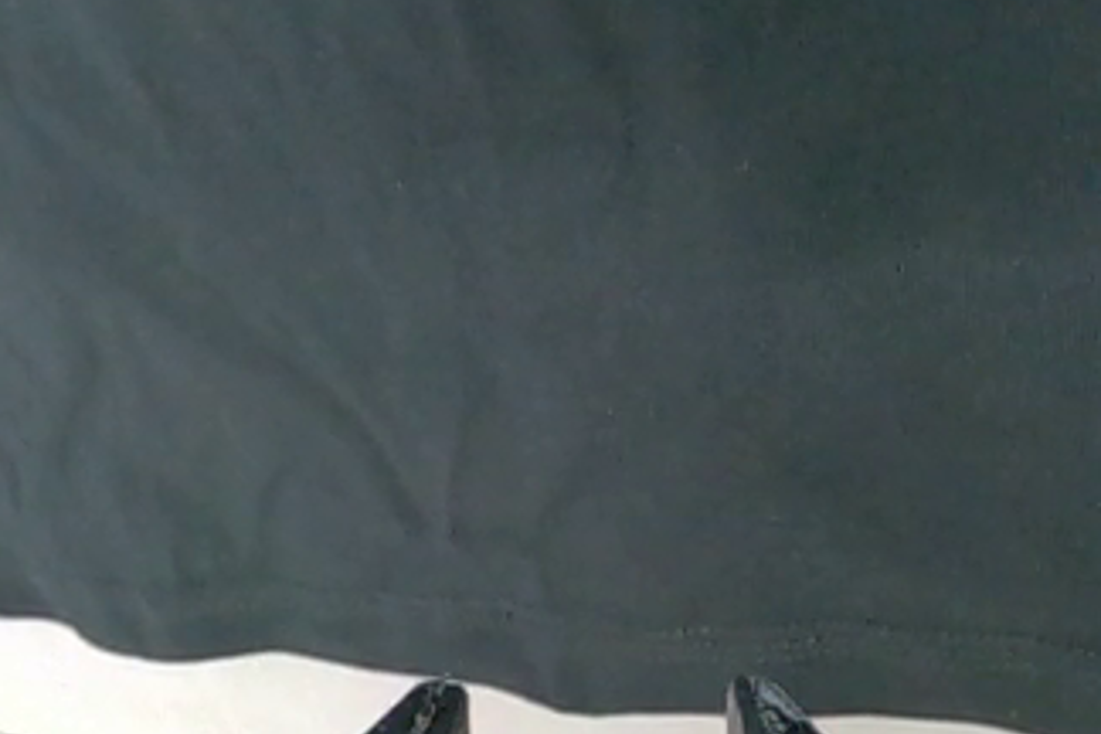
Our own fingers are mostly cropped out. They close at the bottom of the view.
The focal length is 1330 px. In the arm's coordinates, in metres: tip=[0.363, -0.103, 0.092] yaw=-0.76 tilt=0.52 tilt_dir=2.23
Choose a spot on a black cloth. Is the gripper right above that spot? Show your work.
Black cloth: pixel (902, 222)
Where the gripper would land: (837, 372)
Gap right in the picture: about 0.006 m
Gap up in the picture: about 0.026 m
Picture right, in the arm's axes = (cos(yaw), sin(yaw)) = (cos(-0.76), sin(-0.76)) = (0.725, -0.689)
Picture up, in the arm's axes = (-sin(yaw), cos(yaw)) = (0.689, 0.725)
Move = gap right * picture right + gap up * picture up = 0.006 * (0.725, -0.689) + 0.026 * (0.689, 0.725) = (0.022, 0.015) m
Goal = tip + move = (0.363, -0.103) + (0.022, 0.015) = (0.385, -0.088) m
Length of the move = sqrt(0.022^2 + 0.015^2) = 0.027 m
Lined up (within 0.02 m)? 0.027 >= 0.02, so no
